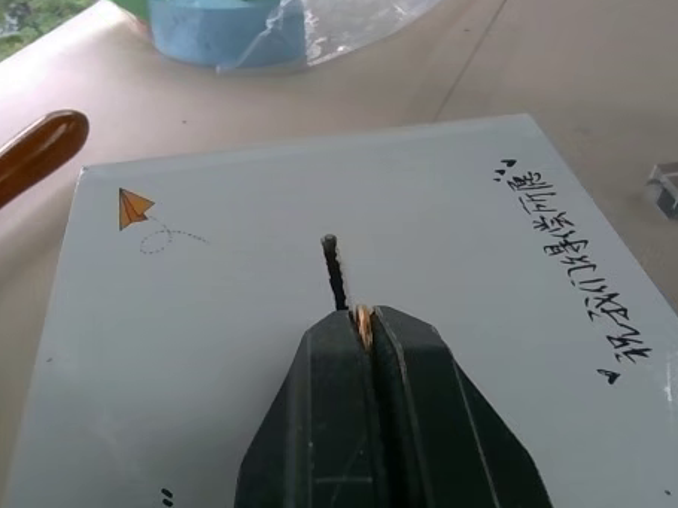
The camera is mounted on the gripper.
Is pixel (403, 116) further back in the scene than pixel (568, 377)? (Y/N) Y.
camera to pixel (239, 20) distance pls
A rough figure will do. Tell me briefly. Along the camera's viewing axis, pixel (239, 20) is 48 cm out.
Give me the depth of pixel (474, 455). A rough figure will do. Tell me briefly. Pixel (474, 455) is at a depth of 6 cm.
Given pixel (385, 414) and pixel (106, 35), return the one farther from the camera. Answer in a sentence. In terms of distance to the camera, between pixel (385, 414) and pixel (106, 35) the larger belongs to pixel (106, 35).
I'd like the distance from the camera to pixel (529, 158). A rough figure will do. Tell me briefly. From the lens, pixel (529, 158) is about 16 cm away.
Find the distance between pixel (385, 414) and pixel (529, 158). A rough figure will do. Answer in a sentence. The real-world distance between pixel (385, 414) and pixel (529, 158) is approximately 10 cm.
What's the 3D distance pixel (106, 35) to pixel (403, 116)? A rough figure will do. Answer in a sentence. Measured in 3D, the distance from pixel (106, 35) to pixel (403, 116) is 31 cm.
